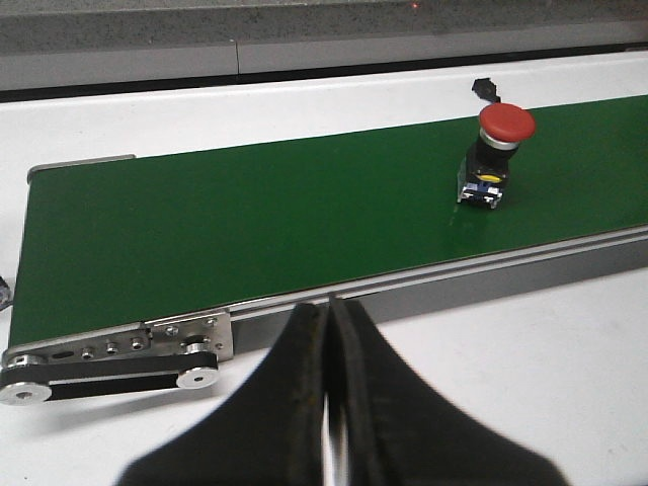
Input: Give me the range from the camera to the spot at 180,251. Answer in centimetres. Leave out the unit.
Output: 34.2
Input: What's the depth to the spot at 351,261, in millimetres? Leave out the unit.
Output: 346
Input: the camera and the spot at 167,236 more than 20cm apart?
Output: Yes.
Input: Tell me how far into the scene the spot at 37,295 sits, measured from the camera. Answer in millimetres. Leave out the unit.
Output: 313
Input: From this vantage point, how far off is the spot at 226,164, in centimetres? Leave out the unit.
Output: 39.9
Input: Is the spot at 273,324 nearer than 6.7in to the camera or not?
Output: No.
